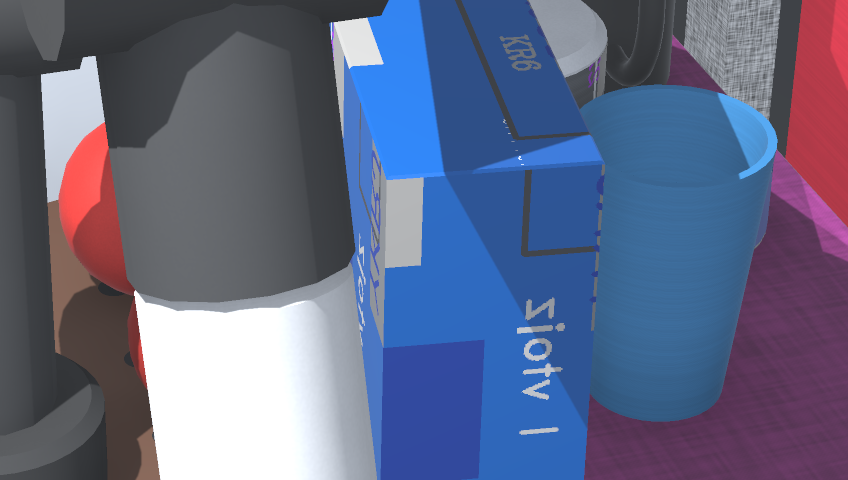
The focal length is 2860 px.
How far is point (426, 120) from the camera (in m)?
0.789
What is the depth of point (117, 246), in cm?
97.8
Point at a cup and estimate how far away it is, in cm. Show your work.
Pixel: (673, 243)
Edges: (677, 85), (688, 417)
Apparent span = √((688 − 677)² + (417 − 85)²) = 332 px
Real span ≈ 11.1 cm
Depth = focal length × real span / apparent span = 2860 × 11.1 / 332 = 95.6 cm
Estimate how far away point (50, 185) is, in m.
1.063
